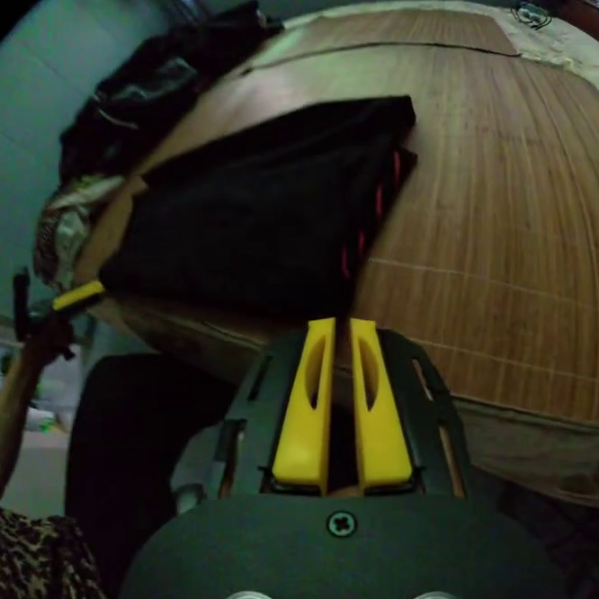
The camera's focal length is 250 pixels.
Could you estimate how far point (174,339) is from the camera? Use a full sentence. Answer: Relative to the camera, point (174,339) sits at a depth of 34.3 centimetres.
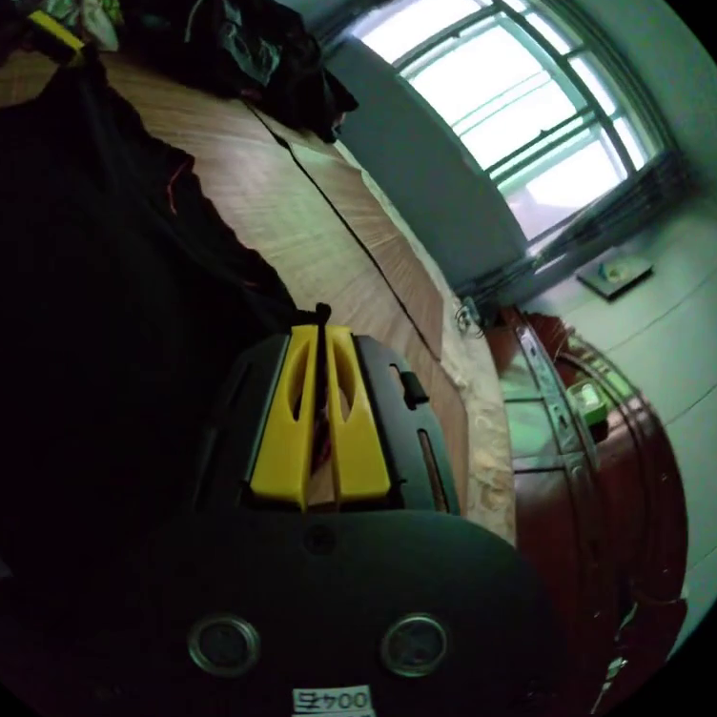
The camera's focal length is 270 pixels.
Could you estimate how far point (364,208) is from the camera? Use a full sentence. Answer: Relative to the camera, point (364,208) sits at a depth of 79.2 centimetres.
